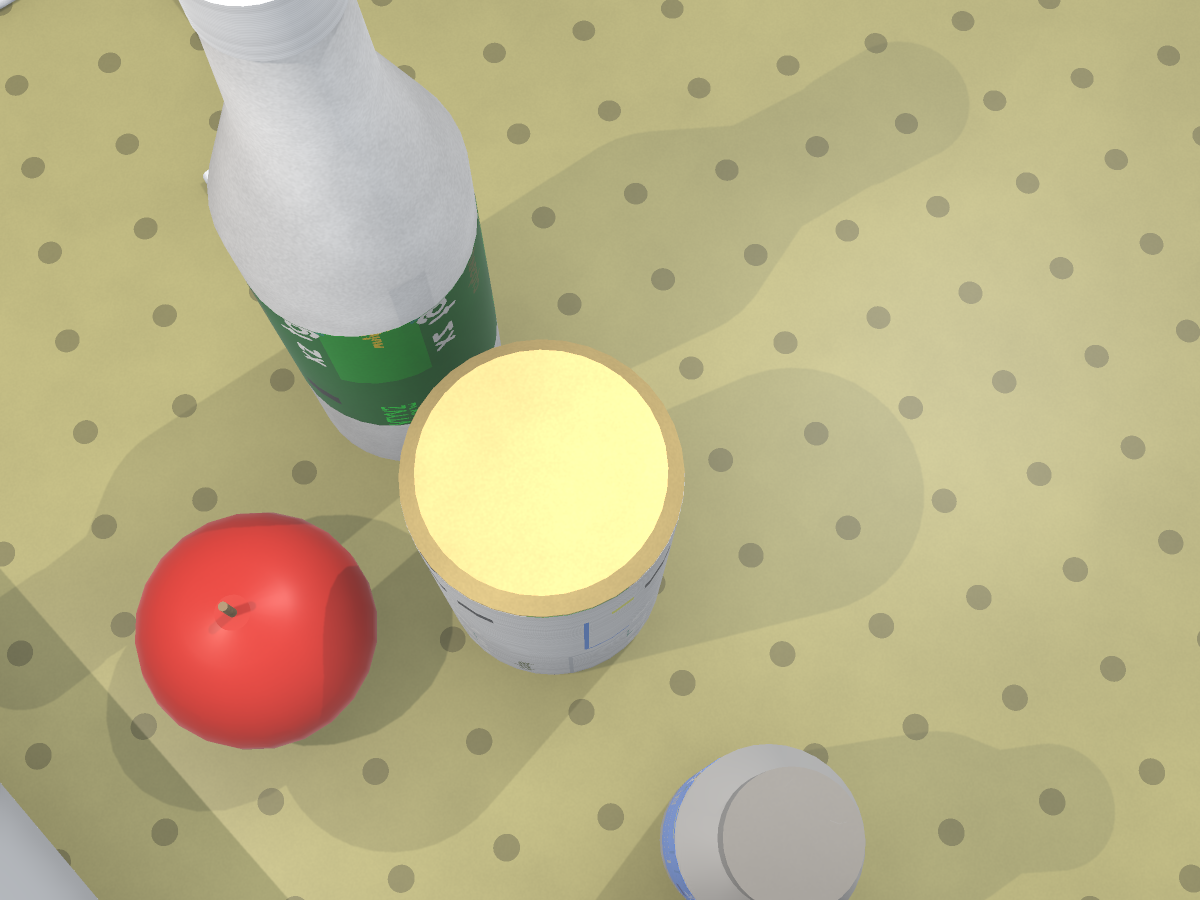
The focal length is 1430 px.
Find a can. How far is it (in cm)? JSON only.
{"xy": [544, 501], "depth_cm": 32.3}
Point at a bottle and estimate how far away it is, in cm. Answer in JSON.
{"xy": [764, 829], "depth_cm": 30.1}
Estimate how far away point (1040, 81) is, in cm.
48.9
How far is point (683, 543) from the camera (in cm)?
44.5
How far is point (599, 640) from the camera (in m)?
0.379
